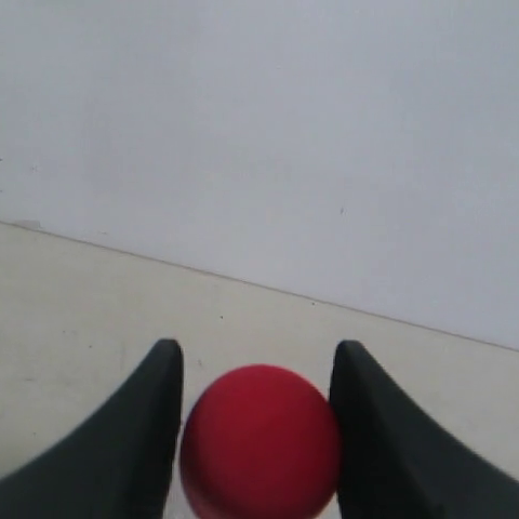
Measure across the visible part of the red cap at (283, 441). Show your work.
Actual size ~ 3.0 cm
Opposite edges: (182, 441), (340, 441)
Apparent size = 340 - 182 = 158 px
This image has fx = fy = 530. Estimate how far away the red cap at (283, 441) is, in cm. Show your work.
Distance from the camera = focal length * actual size / apparent size = 530 * 3.0 / 158 = 10.1 cm
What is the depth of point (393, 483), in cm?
7.3
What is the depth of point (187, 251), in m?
0.389
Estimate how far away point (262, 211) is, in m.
0.346
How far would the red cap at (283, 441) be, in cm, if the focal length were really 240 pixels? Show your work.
Distance from the camera = focal length * actual size / apparent size = 240 * 3.0 / 158 = 4.6 cm
